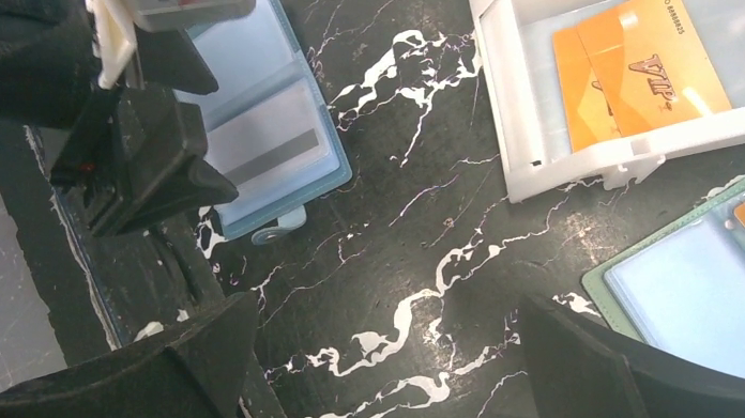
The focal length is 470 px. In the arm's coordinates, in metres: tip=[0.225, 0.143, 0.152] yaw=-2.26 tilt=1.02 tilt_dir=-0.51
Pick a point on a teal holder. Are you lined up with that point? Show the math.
Teal holder: at (697, 300)
Where the gripper would land if lowered vertically: (453, 299)
Offset right in the picture ≈ 0.129 m
Offset up in the picture ≈ -0.003 m
Picture right, in the arm's axes = (cos(yaw), sin(yaw)) = (cos(-2.26), sin(-2.26)) = (-0.636, -0.772)
Picture up, in the arm's axes = (-sin(yaw), cos(yaw)) = (0.772, -0.636)
Move = offset right · picture right + offset up · picture up = 0.129 · (-0.636, -0.772) + (-0.003) · (0.772, -0.636) = (-0.084, -0.098) m
New position = tip + move = (0.225, 0.143) + (-0.084, -0.098) = (0.141, 0.045) m
Length of the move = √((-0.084)² + (-0.098)²) = 0.129 m
Lined up (within 0.02 m)? 0.129 ≥ 0.02, so no
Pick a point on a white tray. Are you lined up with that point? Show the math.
White tray: at (503, 97)
Where the gripper would land if lowered vertically: (453, 299)
Offset right in the picture ≈ 0.037 m
Offset up in the picture ≈ 0.107 m
Picture right, in the arm's axes = (cos(yaw), sin(yaw)) = (cos(-2.26), sin(-2.26)) = (-0.636, -0.772)
Picture up, in the arm's axes = (-sin(yaw), cos(yaw)) = (0.772, -0.636)
Move = offset right · picture right + offset up · picture up = 0.037 · (-0.636, -0.772) + 0.107 · (0.772, -0.636) = (0.059, -0.097) m
New position = tip + move = (0.225, 0.143) + (0.059, -0.097) = (0.284, 0.046) m
Length of the move = √(0.059² + (-0.097)²) = 0.114 m
Lined up (within 0.02 m)? 0.114 ≥ 0.02, so no
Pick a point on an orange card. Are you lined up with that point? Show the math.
Orange card: at (634, 72)
Where the gripper would land if lowered vertically: (453, 299)
Offset right in the picture ≈ 0.107 m
Offset up in the picture ≈ 0.125 m
Picture right, in the arm's axes = (cos(yaw), sin(yaw)) = (cos(-2.26), sin(-2.26)) = (-0.636, -0.772)
Picture up, in the arm's axes = (-sin(yaw), cos(yaw)) = (0.772, -0.636)
Move = offset right · picture right + offset up · picture up = 0.107 · (-0.636, -0.772) + 0.125 · (0.772, -0.636) = (0.028, -0.162) m
New position = tip + move = (0.225, 0.143) + (0.028, -0.162) = (0.253, -0.019) m
Length of the move = √(0.028² + (-0.162)²) = 0.164 m
Lined up (within 0.02 m)? 0.164 ≥ 0.02, so no
